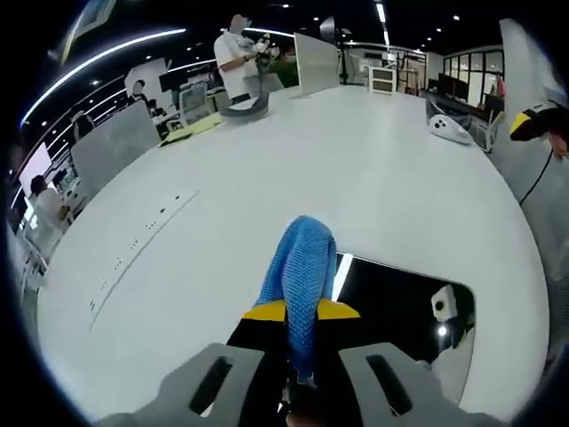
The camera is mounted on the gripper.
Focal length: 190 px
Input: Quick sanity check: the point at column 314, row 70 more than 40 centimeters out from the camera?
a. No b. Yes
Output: b
